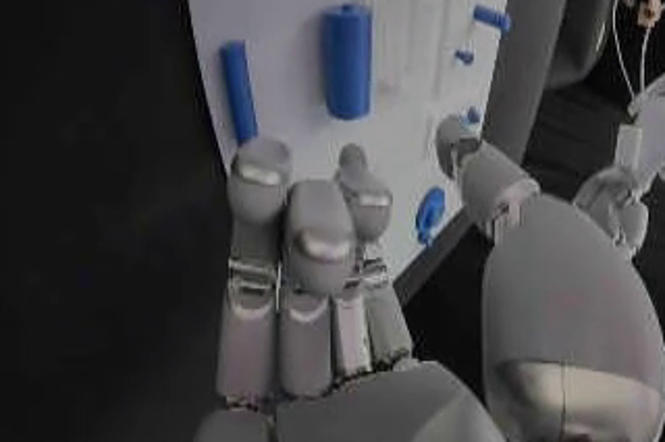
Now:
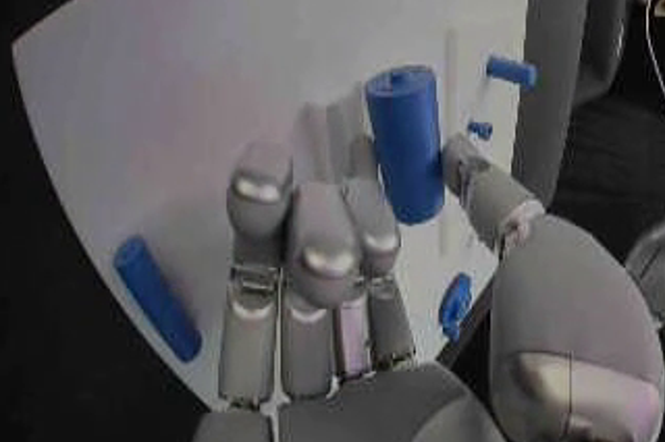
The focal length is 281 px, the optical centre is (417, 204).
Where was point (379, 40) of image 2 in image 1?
out of view
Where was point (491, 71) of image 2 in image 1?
[477, 16]
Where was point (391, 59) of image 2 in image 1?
out of view
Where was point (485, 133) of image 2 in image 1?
[468, 60]
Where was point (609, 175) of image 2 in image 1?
[578, 160]
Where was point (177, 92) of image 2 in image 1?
out of view
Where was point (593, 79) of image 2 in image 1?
[571, 67]
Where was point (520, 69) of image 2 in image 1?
[501, 17]
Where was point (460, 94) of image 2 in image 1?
[451, 25]
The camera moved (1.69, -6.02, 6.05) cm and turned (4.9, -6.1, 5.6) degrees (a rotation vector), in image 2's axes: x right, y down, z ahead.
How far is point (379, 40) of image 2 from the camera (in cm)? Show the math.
In image 1: out of view, so can't triangulate
Depth by eye ≈ 14.6 cm
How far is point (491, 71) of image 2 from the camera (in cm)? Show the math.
In image 1: (477, 16)
Lens distortion: too large to triangulate
Depth by eye ≈ 22.9 cm
